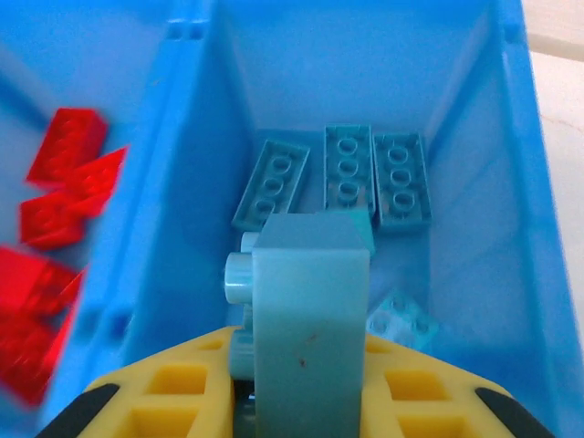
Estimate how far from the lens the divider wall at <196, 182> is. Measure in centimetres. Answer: around 17 centimetres
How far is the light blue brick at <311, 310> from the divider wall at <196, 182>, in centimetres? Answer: around 12 centimetres
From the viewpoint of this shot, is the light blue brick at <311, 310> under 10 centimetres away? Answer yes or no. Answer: yes
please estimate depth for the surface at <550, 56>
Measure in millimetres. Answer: around 283 millimetres
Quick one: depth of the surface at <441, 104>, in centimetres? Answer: around 22 centimetres
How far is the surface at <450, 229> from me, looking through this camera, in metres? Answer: around 0.20 metres
